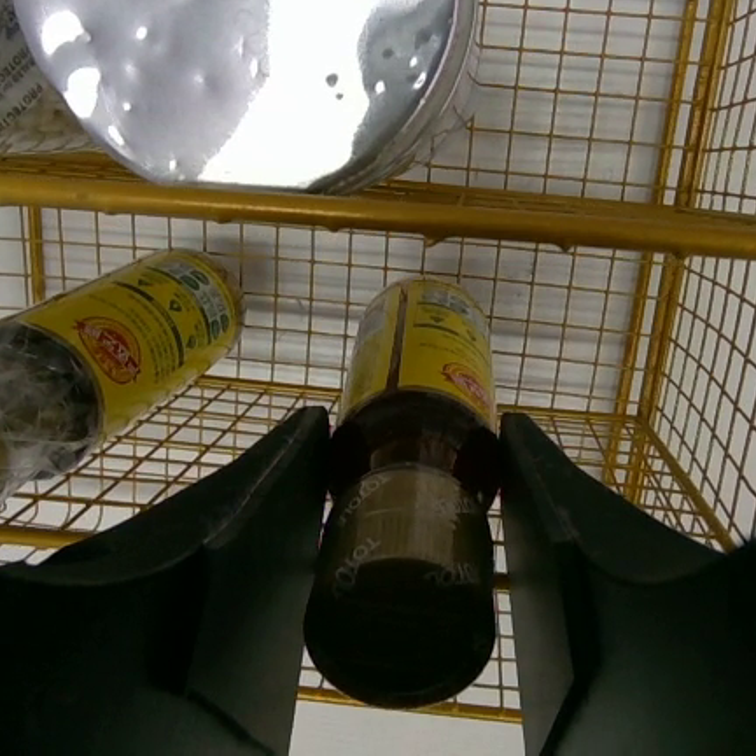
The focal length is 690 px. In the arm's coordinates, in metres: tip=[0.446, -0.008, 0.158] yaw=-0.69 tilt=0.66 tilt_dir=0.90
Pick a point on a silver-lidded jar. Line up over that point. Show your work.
Silver-lidded jar: pixel (256, 21)
Going straight down, the gripper lands at: (415, 425)
Offset right in the image: about -0.016 m
Offset up in the image: about 0.070 m
Image right, in the arm's axes = (cos(yaw), sin(yaw)) = (cos(-0.69), sin(-0.69)) = (0.771, -0.637)
Image up, in the arm's axes = (-sin(yaw), cos(yaw)) = (0.637, 0.771)
Move = offset right * image right + offset up * image up = -0.016 * (0.771, -0.637) + 0.070 * (0.637, 0.771) = (0.032, 0.064) m
Target = tip + move = (0.446, -0.008) + (0.032, 0.064) = (0.478, 0.056) m
Length of the move = sqrt(0.032^2 + 0.064^2) = 0.072 m
Lined up before moving (within 0.02 m)? 0.072 >= 0.02, so no
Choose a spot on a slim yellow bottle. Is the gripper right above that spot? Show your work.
Slim yellow bottle: pixel (419, 354)
Going straight down, the gripper lands at: (415, 425)
Offset right in the image: about 0.000 m
Offset up in the image: about 0.014 m
Image right, in the arm's axes = (cos(yaw), sin(yaw)) = (cos(-0.69), sin(-0.69)) = (0.771, -0.637)
Image up, in the arm's axes = (-sin(yaw), cos(yaw)) = (0.637, 0.771)
Move = offset right * image right + offset up * image up = 0.000 * (0.771, -0.637) + 0.014 * (0.637, 0.771) = (0.009, 0.011) m
Target = tip + move = (0.446, -0.008) + (0.009, 0.011) = (0.455, 0.003) m
Length of the move = sqrt(0.009^2 + 0.011^2) = 0.014 m
Lined up (within 0.02 m)? 0.014 < 0.02, so yes
